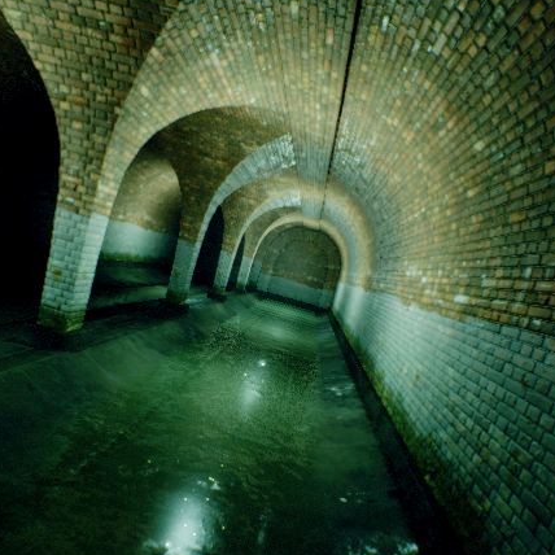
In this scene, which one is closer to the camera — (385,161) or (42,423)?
(42,423)

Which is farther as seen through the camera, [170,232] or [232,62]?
[170,232]

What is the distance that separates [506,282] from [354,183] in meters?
6.85

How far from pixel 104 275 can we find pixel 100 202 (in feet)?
34.9

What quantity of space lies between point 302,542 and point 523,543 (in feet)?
5.63

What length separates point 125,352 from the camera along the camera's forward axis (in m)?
6.54

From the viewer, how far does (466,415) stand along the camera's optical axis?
3542 millimetres

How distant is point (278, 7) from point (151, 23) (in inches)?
51.4

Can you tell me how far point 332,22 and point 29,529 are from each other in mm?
5144

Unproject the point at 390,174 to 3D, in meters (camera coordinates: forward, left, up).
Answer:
(7.34, -1.91, 1.70)

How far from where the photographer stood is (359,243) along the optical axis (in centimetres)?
1417

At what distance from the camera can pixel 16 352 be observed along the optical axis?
4.89 meters

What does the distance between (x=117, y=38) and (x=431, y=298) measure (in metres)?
4.75

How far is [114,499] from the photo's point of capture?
11.2 feet

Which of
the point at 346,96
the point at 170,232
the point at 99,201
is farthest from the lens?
the point at 170,232

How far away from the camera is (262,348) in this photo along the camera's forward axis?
11477mm

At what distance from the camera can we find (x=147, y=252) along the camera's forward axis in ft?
66.6

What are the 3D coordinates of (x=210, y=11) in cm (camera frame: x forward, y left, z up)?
(451, 69, 268)

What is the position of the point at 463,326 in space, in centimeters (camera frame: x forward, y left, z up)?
(419, -185, -51)

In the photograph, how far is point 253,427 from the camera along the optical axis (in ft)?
19.1

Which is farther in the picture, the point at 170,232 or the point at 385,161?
the point at 170,232

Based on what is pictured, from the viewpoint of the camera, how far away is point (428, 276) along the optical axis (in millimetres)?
5873

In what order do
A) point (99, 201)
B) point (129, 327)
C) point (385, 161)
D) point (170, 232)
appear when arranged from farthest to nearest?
point (170, 232), point (129, 327), point (385, 161), point (99, 201)
